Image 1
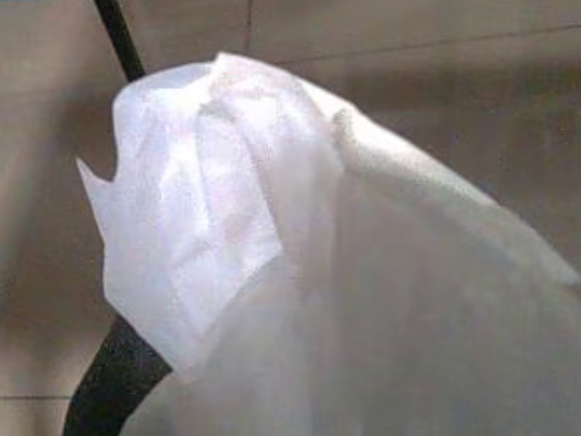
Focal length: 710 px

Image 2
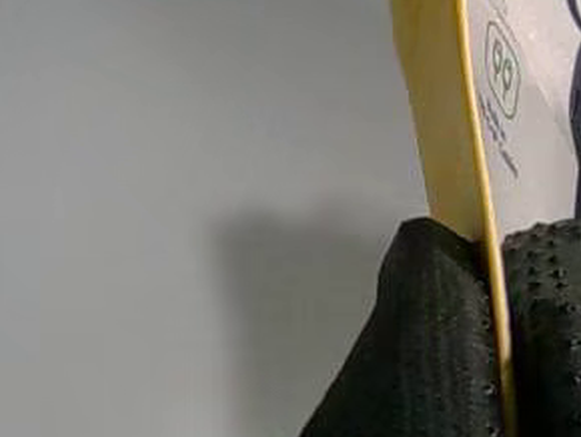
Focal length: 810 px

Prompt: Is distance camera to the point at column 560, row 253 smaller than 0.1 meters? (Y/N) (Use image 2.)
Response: Y

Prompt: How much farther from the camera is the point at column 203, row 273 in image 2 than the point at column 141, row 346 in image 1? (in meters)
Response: 0.23

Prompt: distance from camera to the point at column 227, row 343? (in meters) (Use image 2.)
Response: 0.28

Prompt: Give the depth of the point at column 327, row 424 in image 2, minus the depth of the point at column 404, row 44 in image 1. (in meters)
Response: -1.03

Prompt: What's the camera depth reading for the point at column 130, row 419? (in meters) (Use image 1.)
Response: 0.07

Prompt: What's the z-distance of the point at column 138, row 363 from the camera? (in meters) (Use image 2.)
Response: 0.26

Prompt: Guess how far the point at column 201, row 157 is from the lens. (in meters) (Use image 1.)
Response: 0.09

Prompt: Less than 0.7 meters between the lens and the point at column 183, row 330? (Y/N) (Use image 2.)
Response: Y

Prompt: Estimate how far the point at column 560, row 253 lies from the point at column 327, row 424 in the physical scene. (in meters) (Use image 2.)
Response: 0.03

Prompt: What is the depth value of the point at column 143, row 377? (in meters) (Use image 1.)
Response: 0.08

